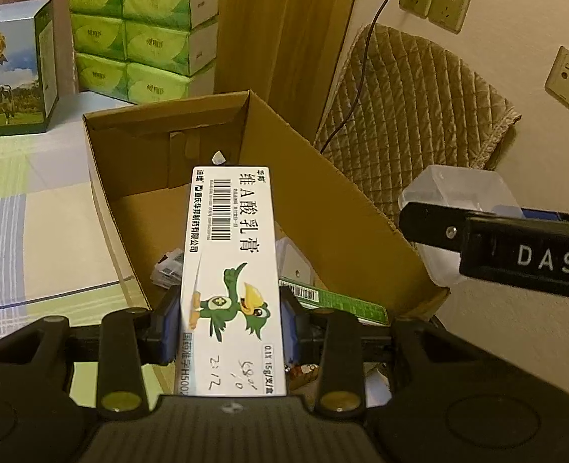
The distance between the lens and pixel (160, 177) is 0.457 metres.
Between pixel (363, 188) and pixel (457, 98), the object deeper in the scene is pixel (363, 188).
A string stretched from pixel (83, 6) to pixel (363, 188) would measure 0.698 metres.
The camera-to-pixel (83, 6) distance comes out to 0.489 metres.
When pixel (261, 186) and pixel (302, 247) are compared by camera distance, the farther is pixel (302, 247).
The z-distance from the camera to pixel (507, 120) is 0.555 metres.
